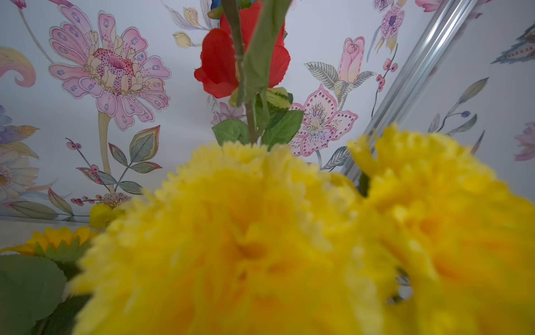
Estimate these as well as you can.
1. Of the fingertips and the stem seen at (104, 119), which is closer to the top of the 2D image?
the stem seen at (104, 119)
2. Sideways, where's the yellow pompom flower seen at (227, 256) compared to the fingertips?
left by 0.4 inches
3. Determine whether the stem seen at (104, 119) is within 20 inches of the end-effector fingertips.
yes
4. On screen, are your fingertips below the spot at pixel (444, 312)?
no
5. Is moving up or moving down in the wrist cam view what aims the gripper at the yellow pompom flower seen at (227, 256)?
up
